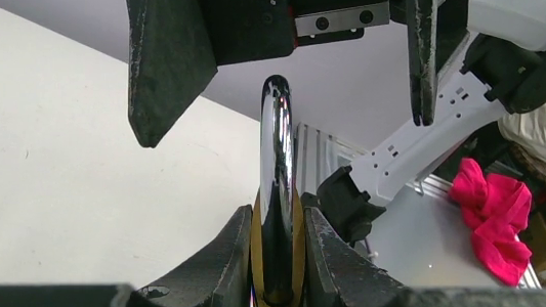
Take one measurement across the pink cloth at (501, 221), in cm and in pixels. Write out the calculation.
True size ≈ 25.7 cm
Edges: (477, 164), (524, 272)
Size in pixels = √((524 - 477)² + (272 - 164)²) = 118 px
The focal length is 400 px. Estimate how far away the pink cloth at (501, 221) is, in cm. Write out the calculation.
Distance from the camera = focal length · true size / size in pixels = 400 · 25.7 / 118 = 87.1 cm
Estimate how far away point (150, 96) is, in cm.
13.1
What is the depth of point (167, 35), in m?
0.143
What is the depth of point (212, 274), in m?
0.085
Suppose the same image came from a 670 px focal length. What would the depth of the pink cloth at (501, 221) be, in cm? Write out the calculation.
Distance from the camera = focal length · true size / size in pixels = 670 · 25.7 / 118 = 145.9 cm
